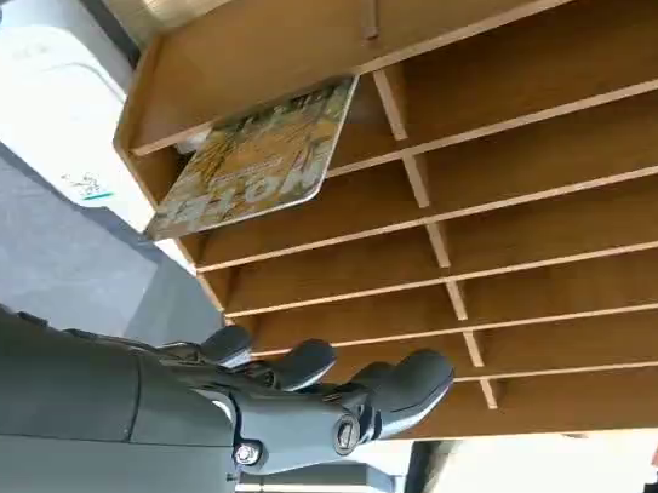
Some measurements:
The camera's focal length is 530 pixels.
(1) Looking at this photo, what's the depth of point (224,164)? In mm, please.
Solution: 152
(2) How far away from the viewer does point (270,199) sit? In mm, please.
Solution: 122
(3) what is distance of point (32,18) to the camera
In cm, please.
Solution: 18.7
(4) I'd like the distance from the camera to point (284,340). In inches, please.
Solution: 9.3
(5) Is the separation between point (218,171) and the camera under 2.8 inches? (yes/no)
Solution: No
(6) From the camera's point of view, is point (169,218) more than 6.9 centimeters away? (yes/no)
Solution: Yes
